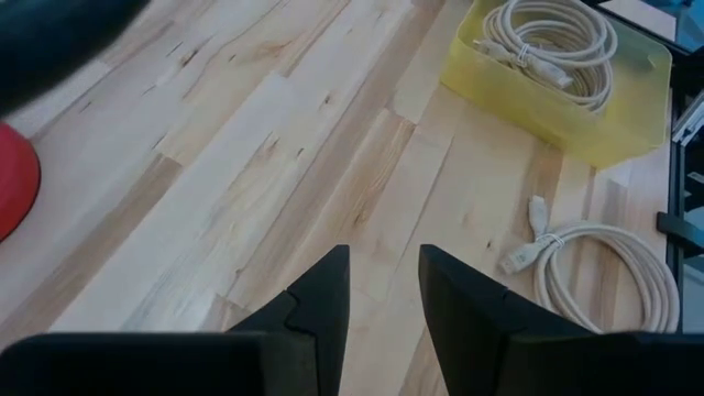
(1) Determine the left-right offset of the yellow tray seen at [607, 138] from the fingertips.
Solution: 27.5 centimetres to the right
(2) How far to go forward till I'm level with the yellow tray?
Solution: around 30.3 centimetres
